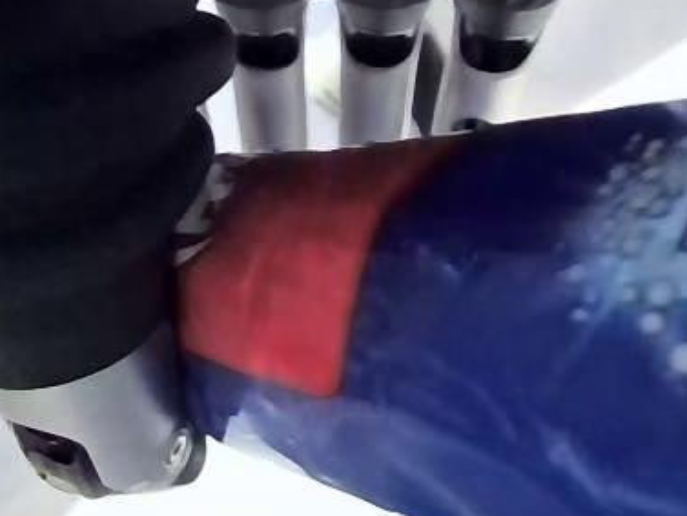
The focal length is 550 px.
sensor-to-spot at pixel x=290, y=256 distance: 3.1 inches
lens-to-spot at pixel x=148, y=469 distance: 3.8 inches
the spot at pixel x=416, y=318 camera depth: 2.7 inches
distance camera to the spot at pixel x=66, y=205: 2.2 inches
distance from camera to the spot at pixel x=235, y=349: 3.3 inches
